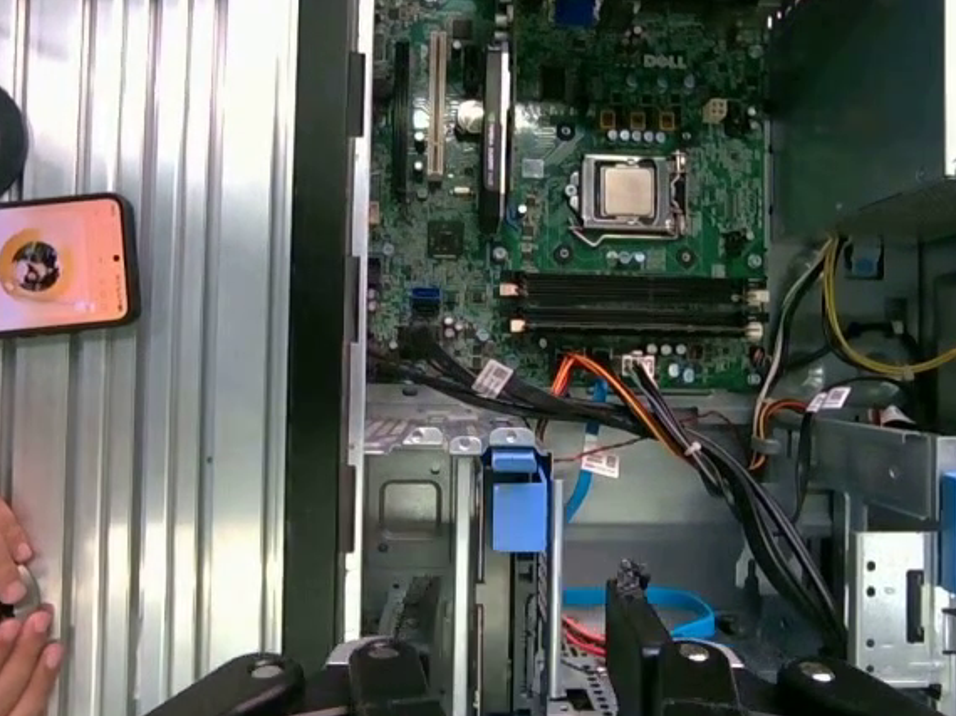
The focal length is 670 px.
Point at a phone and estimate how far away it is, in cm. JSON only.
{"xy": [37, 267], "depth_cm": 38.8}
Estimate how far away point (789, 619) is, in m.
0.376
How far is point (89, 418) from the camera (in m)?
0.400
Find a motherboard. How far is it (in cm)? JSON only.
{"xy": [571, 146], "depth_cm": 40.3}
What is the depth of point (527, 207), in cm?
40.0
